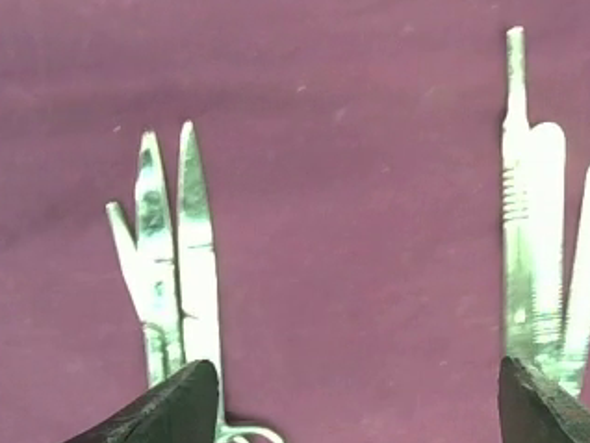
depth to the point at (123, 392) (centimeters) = 26.4
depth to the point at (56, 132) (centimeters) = 23.6
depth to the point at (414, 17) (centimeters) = 22.6
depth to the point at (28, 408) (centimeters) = 26.5
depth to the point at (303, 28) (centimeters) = 22.7
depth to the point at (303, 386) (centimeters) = 26.6
